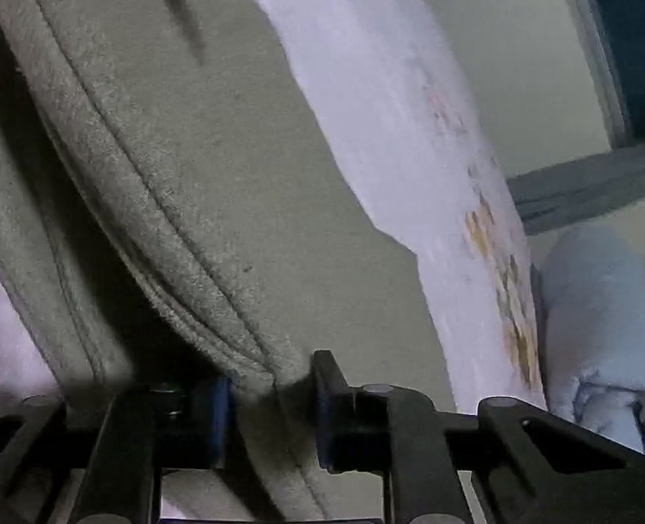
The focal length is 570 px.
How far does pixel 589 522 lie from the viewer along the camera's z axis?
61mm

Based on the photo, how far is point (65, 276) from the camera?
0.132 meters

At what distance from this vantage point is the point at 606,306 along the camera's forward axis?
1.139 metres

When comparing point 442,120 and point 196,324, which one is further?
point 442,120

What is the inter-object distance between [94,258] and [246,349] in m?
0.045

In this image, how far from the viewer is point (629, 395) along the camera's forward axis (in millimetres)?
1034

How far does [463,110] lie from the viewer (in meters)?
1.019

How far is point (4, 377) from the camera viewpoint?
0.122 m

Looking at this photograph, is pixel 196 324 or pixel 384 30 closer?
pixel 196 324

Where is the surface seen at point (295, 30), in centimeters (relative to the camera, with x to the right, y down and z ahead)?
(-1.7, -15.8, 36.6)

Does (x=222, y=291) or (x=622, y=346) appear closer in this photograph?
(x=222, y=291)

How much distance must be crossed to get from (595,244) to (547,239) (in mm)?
521

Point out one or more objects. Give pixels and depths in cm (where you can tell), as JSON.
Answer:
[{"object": "grey-green pants", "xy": [148, 98]}, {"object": "rolled light-blue blanket", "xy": [605, 333], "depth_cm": 107.5}]

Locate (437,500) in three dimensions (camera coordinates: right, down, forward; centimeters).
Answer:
(1.6, 3.2, 7.2)

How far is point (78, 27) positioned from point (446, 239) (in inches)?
20.03

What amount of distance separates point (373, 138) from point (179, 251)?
0.345m

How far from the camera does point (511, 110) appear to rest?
5.715 ft

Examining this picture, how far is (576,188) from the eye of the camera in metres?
1.759
